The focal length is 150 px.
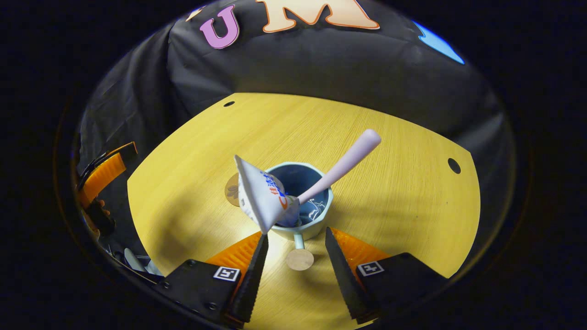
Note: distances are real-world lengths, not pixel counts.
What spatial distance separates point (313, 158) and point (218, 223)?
210 millimetres

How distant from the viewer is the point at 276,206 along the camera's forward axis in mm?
79

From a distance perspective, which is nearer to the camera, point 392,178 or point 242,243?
point 242,243

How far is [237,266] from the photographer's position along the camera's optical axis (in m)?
0.071

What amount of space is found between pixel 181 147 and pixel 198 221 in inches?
12.48

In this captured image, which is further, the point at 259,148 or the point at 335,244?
the point at 259,148

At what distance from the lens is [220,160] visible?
0.981 feet

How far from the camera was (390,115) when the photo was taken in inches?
13.64

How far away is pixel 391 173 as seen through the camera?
21.3 centimetres

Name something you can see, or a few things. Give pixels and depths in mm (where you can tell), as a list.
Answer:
- toothbrush (342, 167): 87 mm
- cup (298, 201)
- toothpaste (258, 195): 78 mm
- yellow desktop (403, 192): 184 mm
- coaster (231, 189): 240 mm

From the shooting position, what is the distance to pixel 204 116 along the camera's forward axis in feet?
1.645

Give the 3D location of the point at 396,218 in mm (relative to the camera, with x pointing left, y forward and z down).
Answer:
(-148, 162, 82)

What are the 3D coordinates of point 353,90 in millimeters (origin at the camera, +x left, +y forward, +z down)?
(-188, 373, -282)

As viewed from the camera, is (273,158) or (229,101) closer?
(273,158)

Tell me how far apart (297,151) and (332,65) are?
0.344 metres

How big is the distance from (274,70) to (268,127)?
0.309 m

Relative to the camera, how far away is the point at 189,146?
36.2 cm

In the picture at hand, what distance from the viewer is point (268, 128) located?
351 mm
